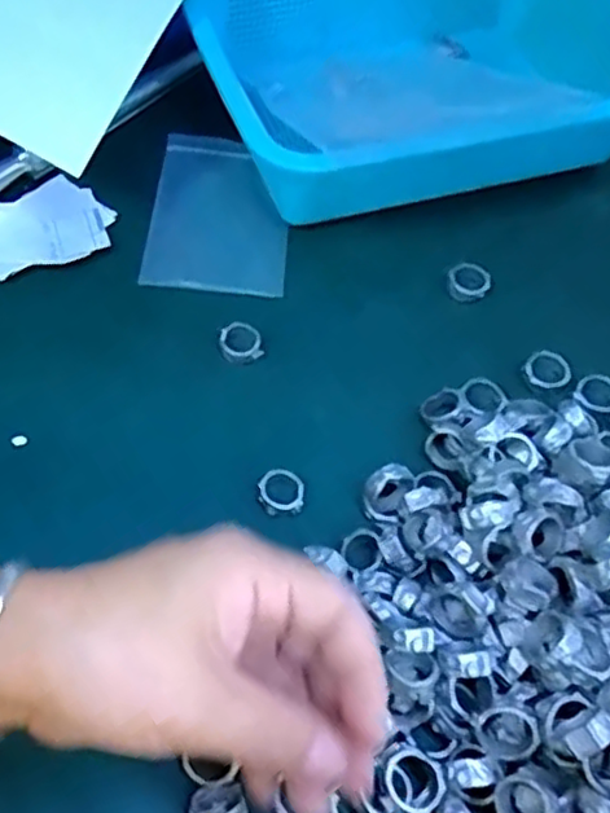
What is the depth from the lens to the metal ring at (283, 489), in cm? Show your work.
Edge pixels: (256, 492), (305, 492)
Real span across the line of sight ≈ 2.3 cm
Apparent span = 305 − 256 = 49 px
Focal length ≈ 800 px
Depth = focal length × real span ÷ apparent span = 800 × 2.3 ÷ 49 = 37.6 cm
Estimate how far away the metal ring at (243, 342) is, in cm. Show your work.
Edge pixels: (218, 341), (262, 341)
Real span across the line of sight ≈ 2.3 cm
Apparent span = 262 − 218 = 44 px
Depth = focal length × real span ÷ apparent span = 800 × 2.3 ÷ 44 = 41.8 cm
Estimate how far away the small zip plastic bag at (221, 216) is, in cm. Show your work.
Edge pixels: (213, 137), (213, 292)
Real span across the line of sight ≈ 9.1 cm
Apparent span = 292 − 137 = 155 px
Depth = focal length × real span ÷ apparent span = 800 × 9.1 ÷ 155 = 47.0 cm
